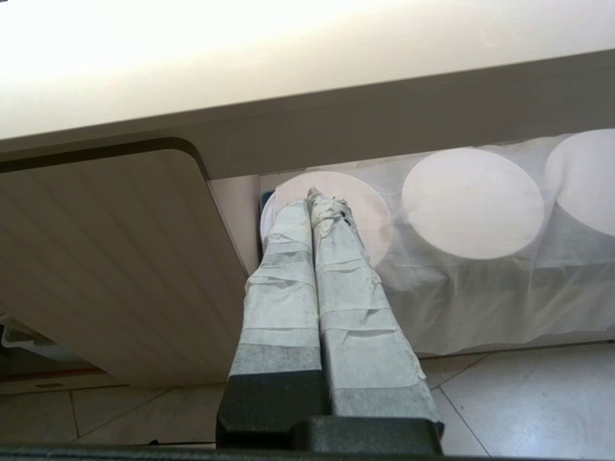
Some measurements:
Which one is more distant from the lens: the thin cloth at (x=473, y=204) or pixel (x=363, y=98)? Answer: thin cloth at (x=473, y=204)
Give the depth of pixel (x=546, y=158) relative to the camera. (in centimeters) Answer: 83.9
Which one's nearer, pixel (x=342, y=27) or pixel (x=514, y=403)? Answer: pixel (x=342, y=27)
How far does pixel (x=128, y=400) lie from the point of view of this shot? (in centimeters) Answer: 110.5
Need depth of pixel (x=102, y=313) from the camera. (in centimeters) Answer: 67.4
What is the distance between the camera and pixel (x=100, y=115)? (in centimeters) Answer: 35.4
